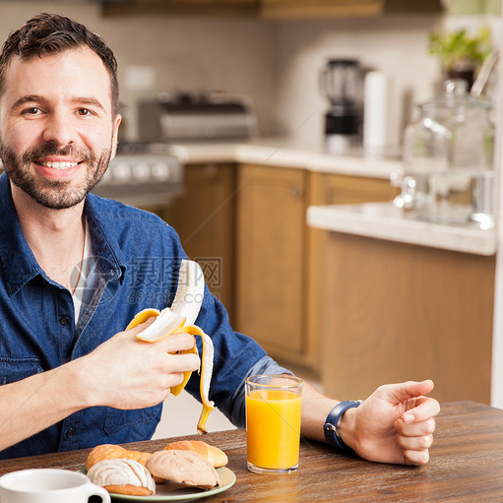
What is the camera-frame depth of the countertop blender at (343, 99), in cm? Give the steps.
Edge pixels: (344, 58), (338, 152)
Actual span across the view ~ 39.0 cm
Span in the image = sqrt((344 - 338)**2 + (152 - 58)**2) = 94 px
Focal length ~ 970 px
Distance from the camera = focal length * actual span / span in the image = 970 * 39.0 / 94 = 402.4 cm
